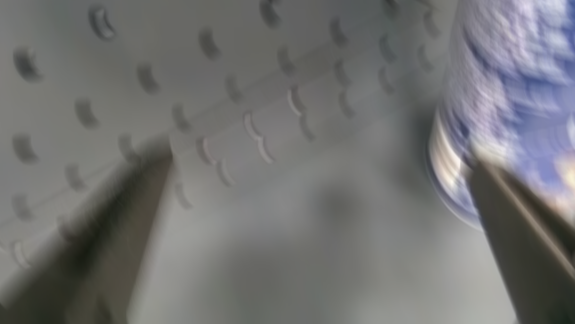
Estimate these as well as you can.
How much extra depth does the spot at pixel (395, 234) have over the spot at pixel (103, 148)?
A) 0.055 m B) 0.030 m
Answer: B)
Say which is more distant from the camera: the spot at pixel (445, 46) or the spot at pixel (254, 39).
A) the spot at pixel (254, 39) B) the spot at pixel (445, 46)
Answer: B)
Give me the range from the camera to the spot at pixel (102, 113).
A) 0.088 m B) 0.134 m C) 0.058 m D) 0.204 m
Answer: B)
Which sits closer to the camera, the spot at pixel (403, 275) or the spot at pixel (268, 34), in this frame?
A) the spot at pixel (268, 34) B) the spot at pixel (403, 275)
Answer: A)
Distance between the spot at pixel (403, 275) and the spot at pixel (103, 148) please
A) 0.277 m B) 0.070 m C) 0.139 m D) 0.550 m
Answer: C)
